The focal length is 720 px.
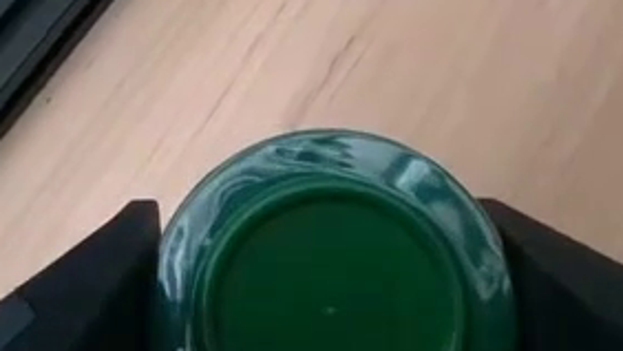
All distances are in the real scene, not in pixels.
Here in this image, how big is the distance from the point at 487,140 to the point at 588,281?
0.120 meters

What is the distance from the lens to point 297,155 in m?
0.086

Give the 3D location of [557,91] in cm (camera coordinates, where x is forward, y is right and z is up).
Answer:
(20.0, 6.7, 2.3)

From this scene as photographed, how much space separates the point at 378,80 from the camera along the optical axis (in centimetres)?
19.9

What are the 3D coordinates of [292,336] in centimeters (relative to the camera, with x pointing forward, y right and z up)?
(8.3, -0.2, -1.8)

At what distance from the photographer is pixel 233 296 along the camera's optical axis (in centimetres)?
8.2

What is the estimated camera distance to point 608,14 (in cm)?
20.4

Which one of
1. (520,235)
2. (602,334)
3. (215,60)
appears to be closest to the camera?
(602,334)

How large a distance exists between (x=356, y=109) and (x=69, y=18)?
0.081 m

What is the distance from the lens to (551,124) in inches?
7.83

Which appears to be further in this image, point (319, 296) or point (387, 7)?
point (387, 7)

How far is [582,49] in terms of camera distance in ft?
0.663

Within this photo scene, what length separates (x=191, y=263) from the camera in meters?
0.084

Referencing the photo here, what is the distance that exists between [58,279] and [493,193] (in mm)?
141

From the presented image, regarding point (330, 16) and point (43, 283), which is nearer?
point (43, 283)

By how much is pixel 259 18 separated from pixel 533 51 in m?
0.076

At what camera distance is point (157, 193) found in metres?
0.192

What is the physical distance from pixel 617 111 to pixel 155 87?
0.413 feet

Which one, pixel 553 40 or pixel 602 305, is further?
pixel 553 40

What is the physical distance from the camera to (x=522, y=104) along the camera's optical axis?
19.9cm

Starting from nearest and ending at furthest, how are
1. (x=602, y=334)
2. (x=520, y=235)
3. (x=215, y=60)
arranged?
(x=602, y=334), (x=520, y=235), (x=215, y=60)

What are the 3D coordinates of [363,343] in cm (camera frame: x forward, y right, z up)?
(8.3, 0.6, -1.9)

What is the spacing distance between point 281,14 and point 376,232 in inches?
5.06
